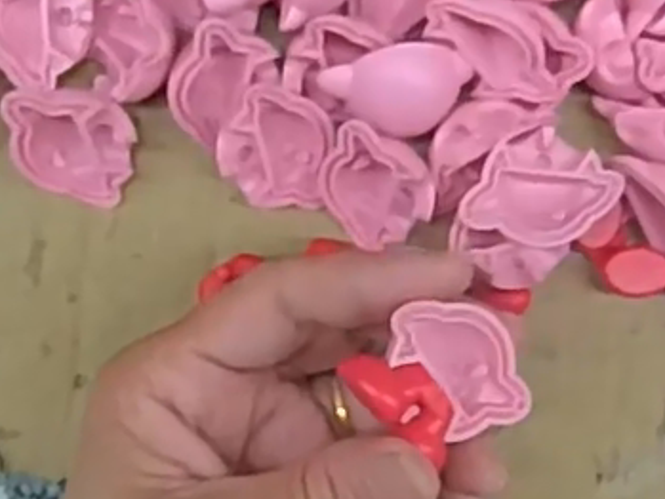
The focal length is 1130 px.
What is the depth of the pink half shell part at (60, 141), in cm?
27.5
